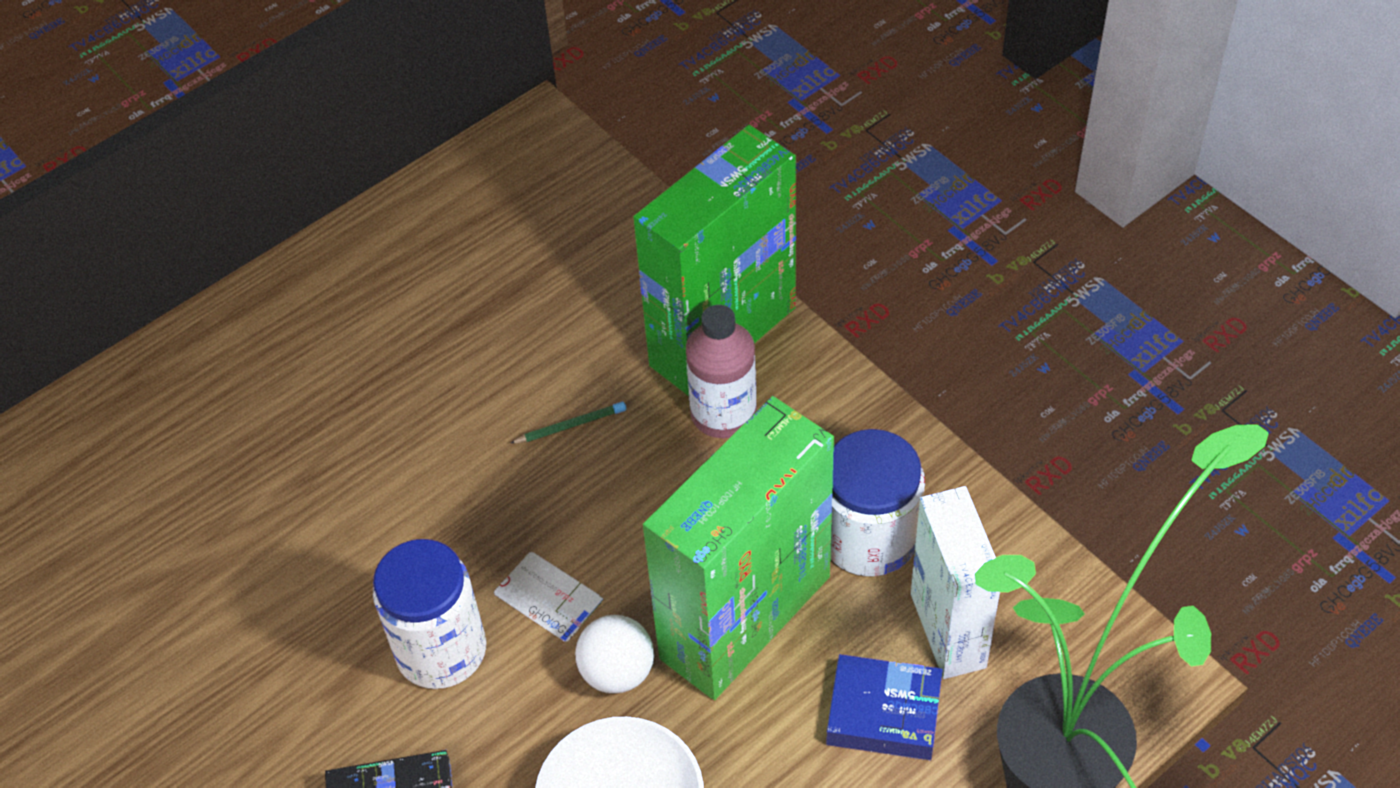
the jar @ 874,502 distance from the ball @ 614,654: 0.25m
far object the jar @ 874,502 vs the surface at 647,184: the surface at 647,184
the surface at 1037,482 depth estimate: 2.73m
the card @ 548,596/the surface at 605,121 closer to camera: the card @ 548,596
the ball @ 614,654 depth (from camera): 1.60m
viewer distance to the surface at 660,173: 3.11m
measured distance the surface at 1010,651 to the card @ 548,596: 0.41m
